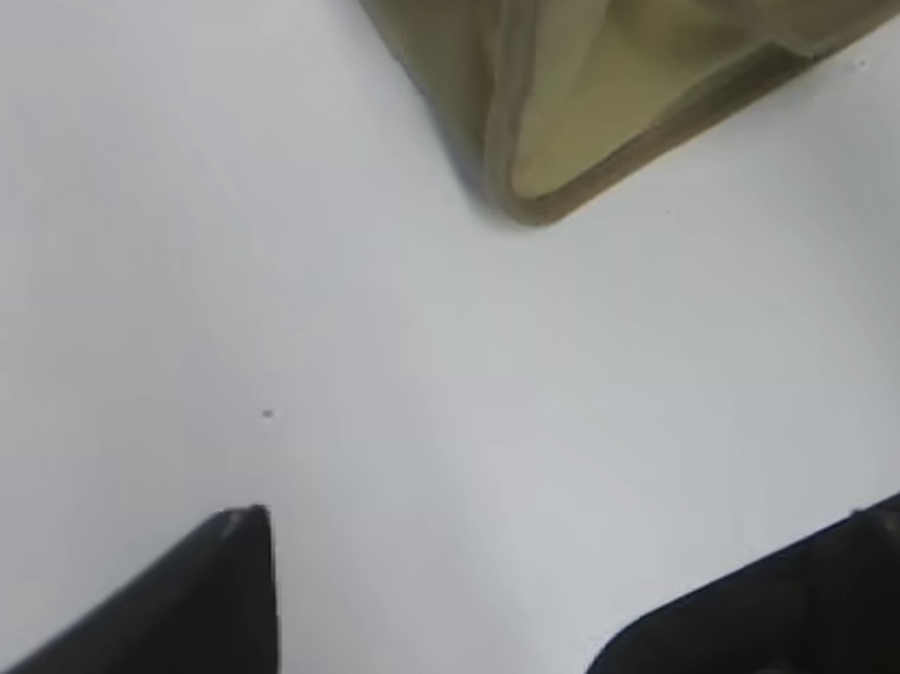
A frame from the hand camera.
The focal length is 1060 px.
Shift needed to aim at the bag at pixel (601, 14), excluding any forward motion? 1.5 centimetres to the right and 4.2 centimetres up to line up with the bag at pixel (601, 14).
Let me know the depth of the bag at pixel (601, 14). About 33.4 centimetres.
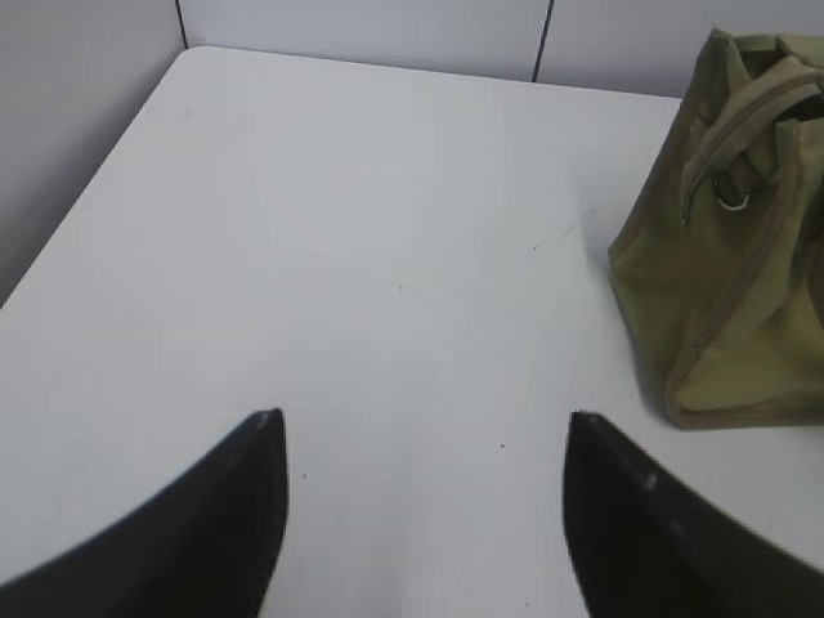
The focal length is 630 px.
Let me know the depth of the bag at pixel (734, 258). About 38.1 centimetres.
